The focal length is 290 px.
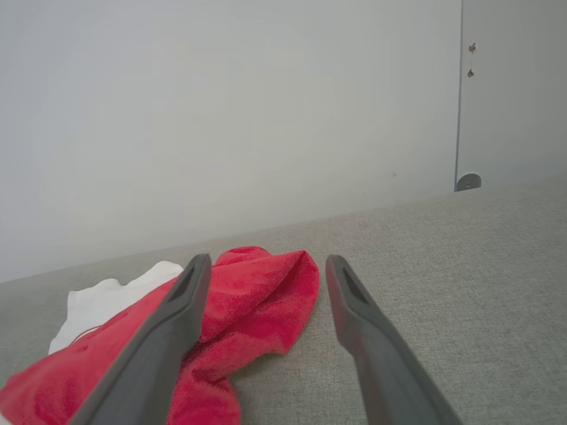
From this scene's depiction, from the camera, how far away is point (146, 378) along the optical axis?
61 mm

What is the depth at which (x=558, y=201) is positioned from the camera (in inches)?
10.20

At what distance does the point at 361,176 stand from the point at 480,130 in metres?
0.195

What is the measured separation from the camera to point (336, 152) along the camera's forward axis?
0.489m

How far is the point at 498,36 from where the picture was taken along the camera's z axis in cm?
40.1

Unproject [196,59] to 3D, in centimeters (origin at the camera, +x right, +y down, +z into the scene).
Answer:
(-12.7, -22.4, 41.4)

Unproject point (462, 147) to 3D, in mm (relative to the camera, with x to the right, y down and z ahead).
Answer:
(290, -106, 486)

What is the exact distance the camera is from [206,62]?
1.366 ft

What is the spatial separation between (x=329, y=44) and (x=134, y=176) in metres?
0.386

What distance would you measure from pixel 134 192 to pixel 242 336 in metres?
0.449

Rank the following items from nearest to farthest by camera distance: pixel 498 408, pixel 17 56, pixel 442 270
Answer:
pixel 498 408 → pixel 442 270 → pixel 17 56

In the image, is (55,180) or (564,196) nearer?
(564,196)

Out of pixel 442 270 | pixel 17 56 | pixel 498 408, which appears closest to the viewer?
pixel 498 408

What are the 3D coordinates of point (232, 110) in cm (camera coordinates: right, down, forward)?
(-8.1, -16.1, 45.2)

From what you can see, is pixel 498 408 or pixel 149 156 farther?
pixel 149 156

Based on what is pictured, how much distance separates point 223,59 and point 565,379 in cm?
46.8

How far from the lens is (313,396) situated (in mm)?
168

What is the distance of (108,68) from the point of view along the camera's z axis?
412mm

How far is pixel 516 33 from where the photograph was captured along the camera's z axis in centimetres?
40.0

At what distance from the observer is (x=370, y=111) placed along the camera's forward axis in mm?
455

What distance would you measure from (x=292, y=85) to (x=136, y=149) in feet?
0.926

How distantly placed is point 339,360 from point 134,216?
0.492 metres

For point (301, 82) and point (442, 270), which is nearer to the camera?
point (442, 270)
